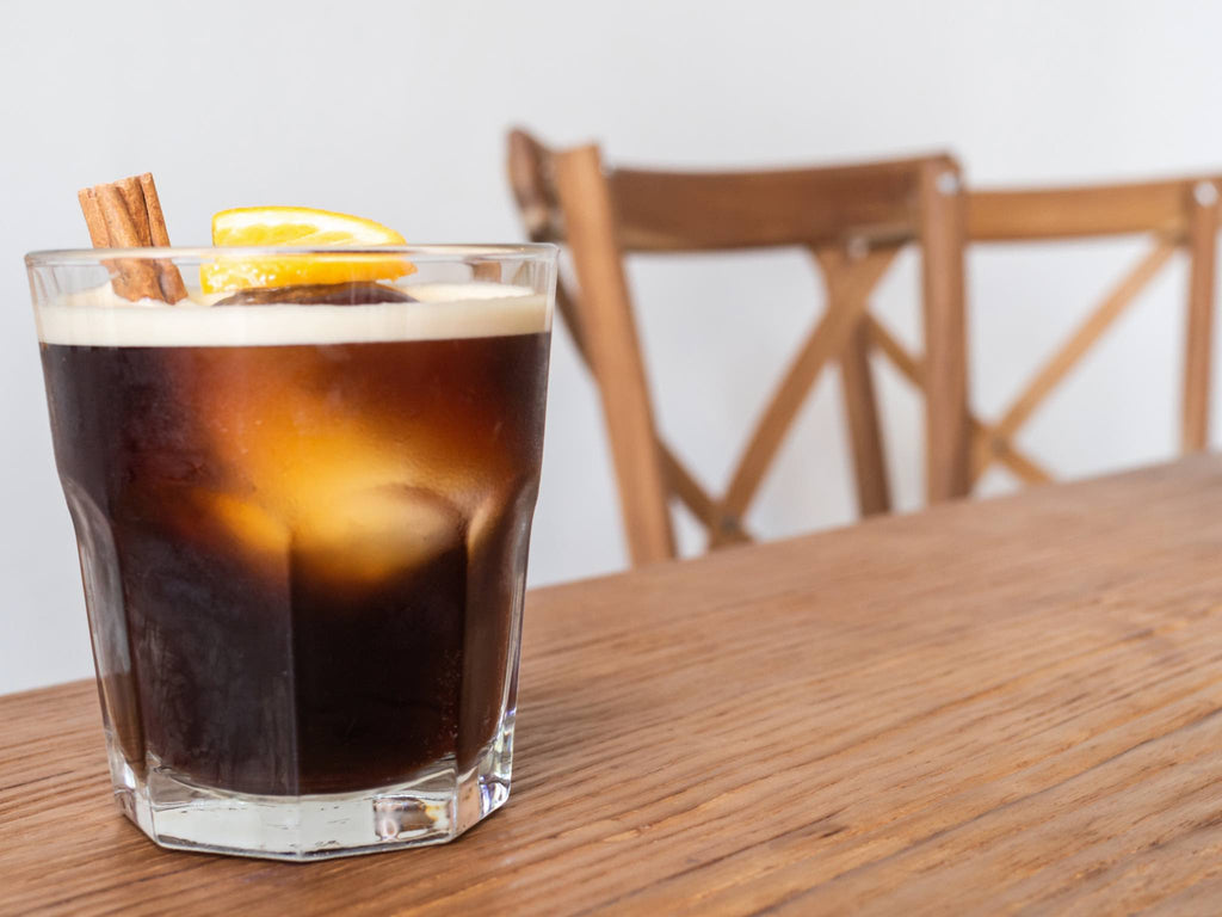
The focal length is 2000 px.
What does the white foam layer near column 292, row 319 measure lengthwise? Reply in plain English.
8.5 cm, roughly.

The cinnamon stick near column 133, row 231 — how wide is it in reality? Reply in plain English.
Close to 1.3 cm.

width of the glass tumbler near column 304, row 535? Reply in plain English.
Probably around 7.8 cm.

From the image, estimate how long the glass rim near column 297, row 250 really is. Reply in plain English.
Around 8.9 cm, longest side.

